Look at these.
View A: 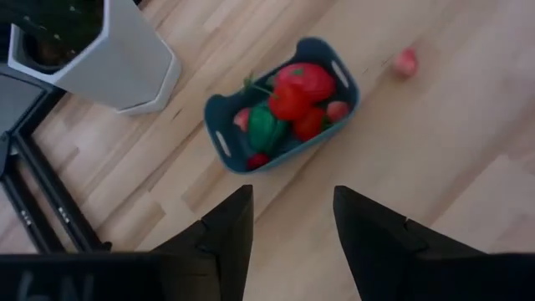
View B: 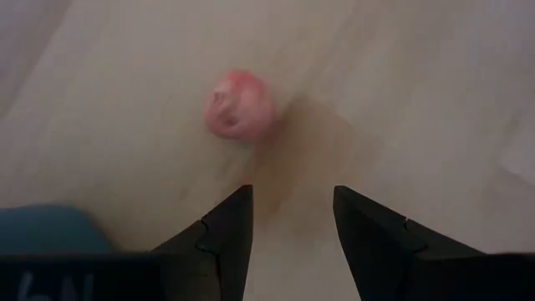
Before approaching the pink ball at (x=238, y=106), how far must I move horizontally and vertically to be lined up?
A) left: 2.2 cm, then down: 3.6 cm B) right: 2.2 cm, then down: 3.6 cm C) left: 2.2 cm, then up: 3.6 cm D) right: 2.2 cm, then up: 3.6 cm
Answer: C)
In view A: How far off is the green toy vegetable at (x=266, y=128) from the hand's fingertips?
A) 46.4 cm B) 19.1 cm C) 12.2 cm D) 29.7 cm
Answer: B)
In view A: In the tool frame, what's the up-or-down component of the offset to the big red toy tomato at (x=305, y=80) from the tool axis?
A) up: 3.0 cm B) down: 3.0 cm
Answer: A)
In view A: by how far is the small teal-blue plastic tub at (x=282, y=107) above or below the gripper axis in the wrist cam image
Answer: Up: 0.5 cm.
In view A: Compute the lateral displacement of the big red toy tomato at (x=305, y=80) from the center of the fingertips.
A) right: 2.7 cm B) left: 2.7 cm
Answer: A)
